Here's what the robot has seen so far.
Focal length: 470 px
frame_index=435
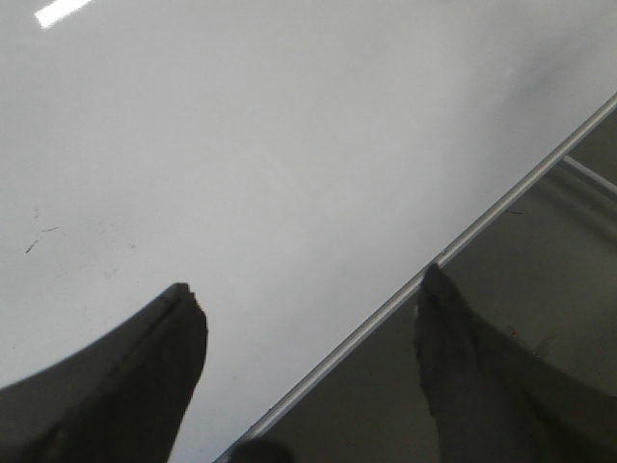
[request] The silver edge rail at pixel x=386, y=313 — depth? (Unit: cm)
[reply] 50.1
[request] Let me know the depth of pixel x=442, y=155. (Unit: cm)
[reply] 48.1
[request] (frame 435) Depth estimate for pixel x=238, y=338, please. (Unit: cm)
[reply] 42.8
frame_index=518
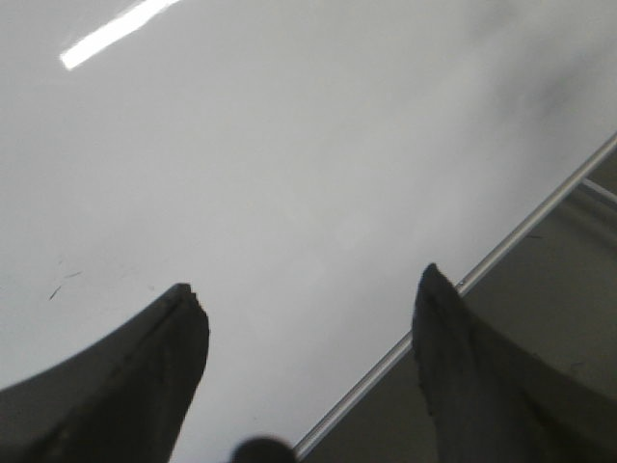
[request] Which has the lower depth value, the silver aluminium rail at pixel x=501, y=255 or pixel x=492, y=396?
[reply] pixel x=492, y=396
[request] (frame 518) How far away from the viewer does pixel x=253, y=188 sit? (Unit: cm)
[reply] 39.1
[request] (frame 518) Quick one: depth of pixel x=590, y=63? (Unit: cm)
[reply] 52.7
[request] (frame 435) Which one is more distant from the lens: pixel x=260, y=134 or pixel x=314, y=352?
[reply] pixel x=314, y=352
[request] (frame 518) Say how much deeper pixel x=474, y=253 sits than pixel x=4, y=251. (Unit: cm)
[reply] 20.0
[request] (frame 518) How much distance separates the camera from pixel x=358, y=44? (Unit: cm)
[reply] 40.4
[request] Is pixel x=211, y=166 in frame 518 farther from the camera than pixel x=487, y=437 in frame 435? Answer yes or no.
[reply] Yes.
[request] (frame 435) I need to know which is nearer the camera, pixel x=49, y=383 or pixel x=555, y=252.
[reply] pixel x=49, y=383
